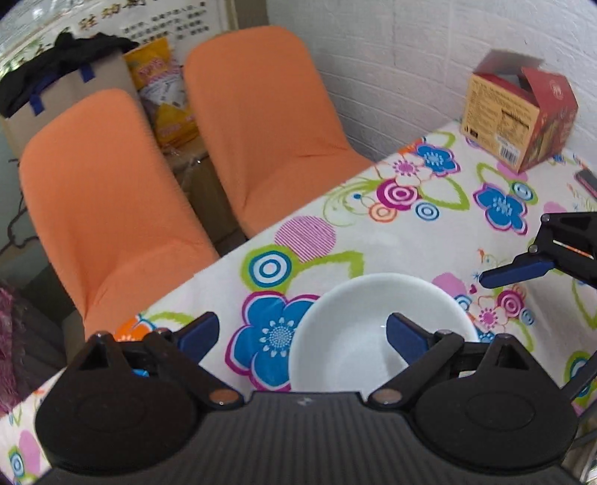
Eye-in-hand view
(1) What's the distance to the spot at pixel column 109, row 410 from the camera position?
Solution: 0.044m
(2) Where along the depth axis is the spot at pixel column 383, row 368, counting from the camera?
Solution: 0.177m
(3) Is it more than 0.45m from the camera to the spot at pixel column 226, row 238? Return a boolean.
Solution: True
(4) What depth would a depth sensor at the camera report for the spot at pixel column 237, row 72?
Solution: 0.528m
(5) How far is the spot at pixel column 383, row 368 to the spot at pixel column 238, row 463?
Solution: 0.159m
